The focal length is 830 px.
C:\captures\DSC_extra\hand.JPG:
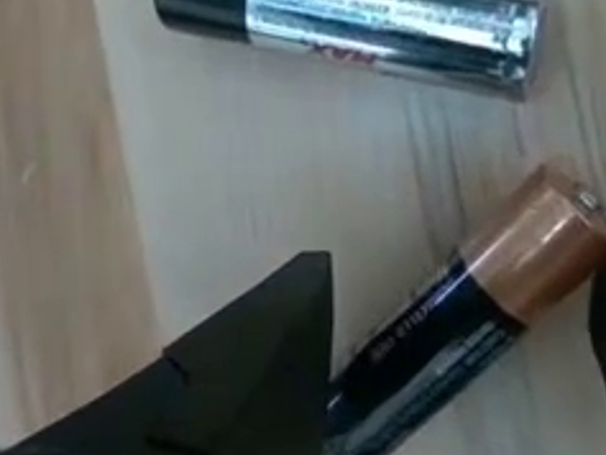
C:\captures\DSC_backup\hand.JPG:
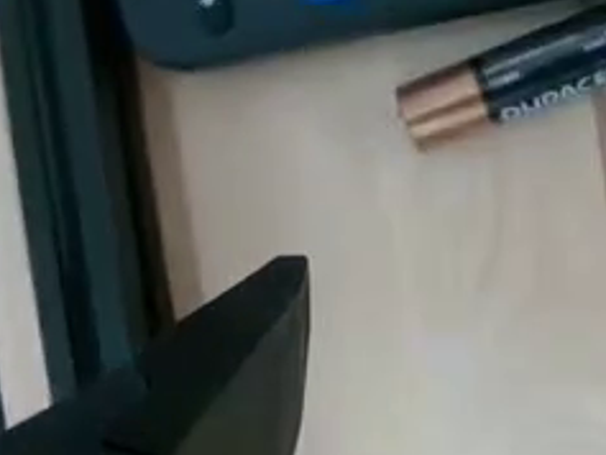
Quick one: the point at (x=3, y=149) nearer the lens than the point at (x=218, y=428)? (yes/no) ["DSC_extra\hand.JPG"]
no
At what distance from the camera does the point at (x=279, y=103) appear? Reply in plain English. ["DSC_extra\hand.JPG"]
The camera is 4.2 inches from the point at (x=279, y=103).
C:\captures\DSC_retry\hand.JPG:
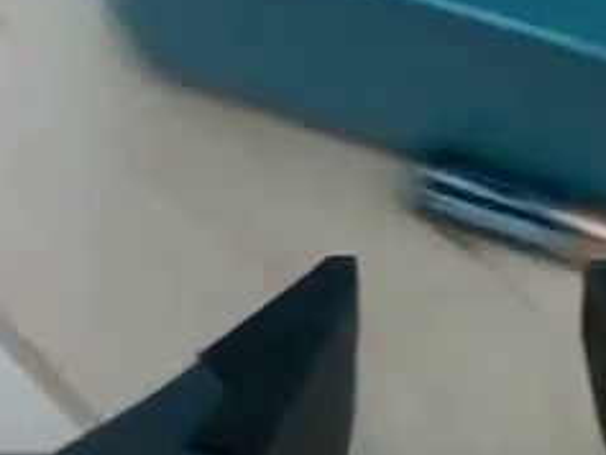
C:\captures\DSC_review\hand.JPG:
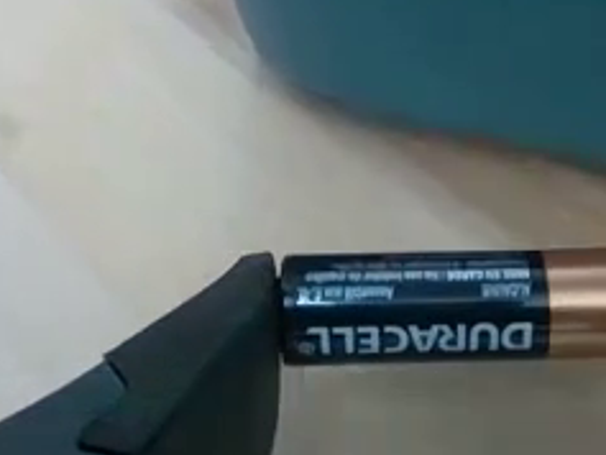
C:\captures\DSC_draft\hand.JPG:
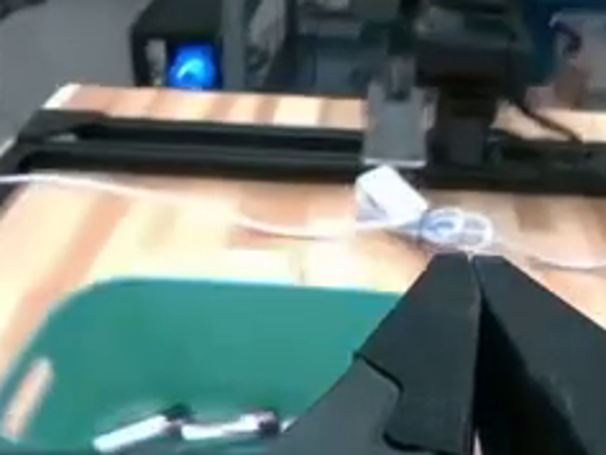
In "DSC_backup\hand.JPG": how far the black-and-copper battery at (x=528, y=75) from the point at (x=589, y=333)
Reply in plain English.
2.1 inches
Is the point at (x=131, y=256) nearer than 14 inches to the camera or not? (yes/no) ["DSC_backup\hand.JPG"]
yes
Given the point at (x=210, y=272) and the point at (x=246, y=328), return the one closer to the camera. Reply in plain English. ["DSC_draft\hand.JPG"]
The point at (x=246, y=328) is closest.
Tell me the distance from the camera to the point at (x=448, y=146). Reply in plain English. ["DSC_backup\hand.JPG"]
Maybe 6.4 inches.
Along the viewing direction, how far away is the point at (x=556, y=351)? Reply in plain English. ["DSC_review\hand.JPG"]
3.7 inches or so.
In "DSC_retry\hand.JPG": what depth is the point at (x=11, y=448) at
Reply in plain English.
About 5.6 inches from the camera.
